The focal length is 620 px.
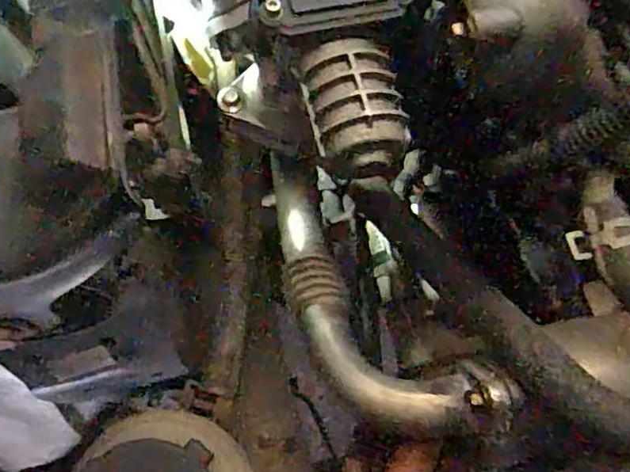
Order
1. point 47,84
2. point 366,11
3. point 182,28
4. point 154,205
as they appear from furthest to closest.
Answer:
point 182,28 → point 154,205 → point 47,84 → point 366,11

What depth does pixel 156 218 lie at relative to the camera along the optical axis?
41.8 centimetres

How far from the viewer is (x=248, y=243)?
0.434m

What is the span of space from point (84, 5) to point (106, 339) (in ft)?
0.718

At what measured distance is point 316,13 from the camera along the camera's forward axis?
25.8 cm

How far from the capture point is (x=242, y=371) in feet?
1.424

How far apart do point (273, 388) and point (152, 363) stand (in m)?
0.087

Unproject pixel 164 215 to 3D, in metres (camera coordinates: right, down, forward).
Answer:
(-0.103, -0.014, 0.419)

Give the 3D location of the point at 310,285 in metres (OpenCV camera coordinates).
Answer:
(-0.003, 0.032, 0.398)

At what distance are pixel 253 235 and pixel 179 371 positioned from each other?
0.109 metres

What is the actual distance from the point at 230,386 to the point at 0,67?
251 millimetres

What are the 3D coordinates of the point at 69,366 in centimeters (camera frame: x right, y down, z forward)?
(-16.8, 8.9, 41.6)

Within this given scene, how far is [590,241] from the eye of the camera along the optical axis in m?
0.319

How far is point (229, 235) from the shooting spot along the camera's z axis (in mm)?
431

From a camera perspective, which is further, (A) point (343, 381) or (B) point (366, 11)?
(A) point (343, 381)

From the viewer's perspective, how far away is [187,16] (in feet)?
1.511

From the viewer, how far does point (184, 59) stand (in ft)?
1.554

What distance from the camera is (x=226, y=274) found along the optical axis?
0.429 meters

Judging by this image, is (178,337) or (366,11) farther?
(178,337)

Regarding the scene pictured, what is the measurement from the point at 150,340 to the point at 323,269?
130 mm

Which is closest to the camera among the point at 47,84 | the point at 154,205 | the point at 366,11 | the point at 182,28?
the point at 366,11

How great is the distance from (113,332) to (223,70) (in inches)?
8.70

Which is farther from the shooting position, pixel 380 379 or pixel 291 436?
pixel 291 436
